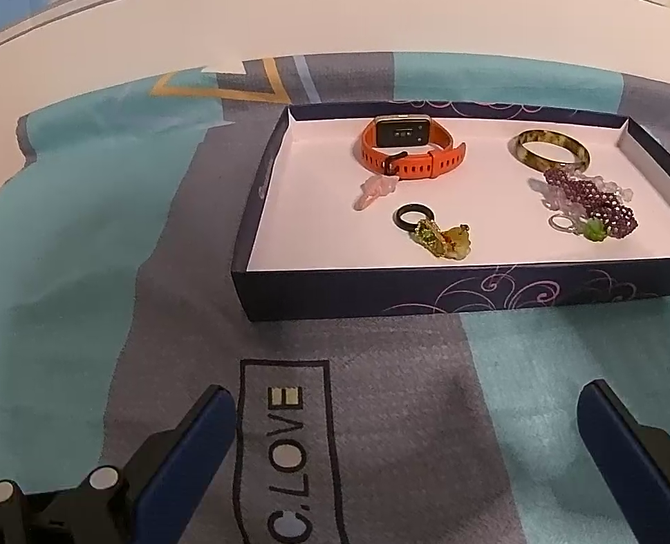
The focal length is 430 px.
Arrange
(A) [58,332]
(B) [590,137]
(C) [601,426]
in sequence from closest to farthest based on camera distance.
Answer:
(C) [601,426]
(A) [58,332]
(B) [590,137]

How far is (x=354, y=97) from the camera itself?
1.253 ft

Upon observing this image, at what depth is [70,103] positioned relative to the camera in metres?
0.380

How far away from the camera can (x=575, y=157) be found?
0.963 feet

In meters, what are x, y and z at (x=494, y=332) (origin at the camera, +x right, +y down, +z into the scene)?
(0.073, 0.028, 0.185)

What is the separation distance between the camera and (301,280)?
0.180 metres

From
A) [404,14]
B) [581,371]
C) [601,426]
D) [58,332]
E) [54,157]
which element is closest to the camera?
[601,426]

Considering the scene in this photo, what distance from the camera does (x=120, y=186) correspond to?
306 mm

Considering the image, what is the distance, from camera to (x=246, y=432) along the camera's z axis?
0.523 feet

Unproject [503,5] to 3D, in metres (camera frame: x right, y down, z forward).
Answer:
(0.152, -0.259, 0.328)

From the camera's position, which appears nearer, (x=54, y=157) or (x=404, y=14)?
(x=404, y=14)

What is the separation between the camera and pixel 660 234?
0.726 feet

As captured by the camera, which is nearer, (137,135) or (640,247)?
(640,247)

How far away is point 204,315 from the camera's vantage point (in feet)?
0.670

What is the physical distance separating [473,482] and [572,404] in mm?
57

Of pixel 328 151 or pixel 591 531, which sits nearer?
pixel 591 531

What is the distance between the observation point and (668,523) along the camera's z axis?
4.8 centimetres

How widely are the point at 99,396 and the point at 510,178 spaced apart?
28.2 cm

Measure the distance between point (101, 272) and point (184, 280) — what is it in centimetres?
6.2

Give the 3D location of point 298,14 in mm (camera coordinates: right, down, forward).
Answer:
(-43, -239, 346)

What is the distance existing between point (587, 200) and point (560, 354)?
118 millimetres

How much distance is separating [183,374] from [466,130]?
0.269m

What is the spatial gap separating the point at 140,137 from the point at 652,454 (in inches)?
17.70
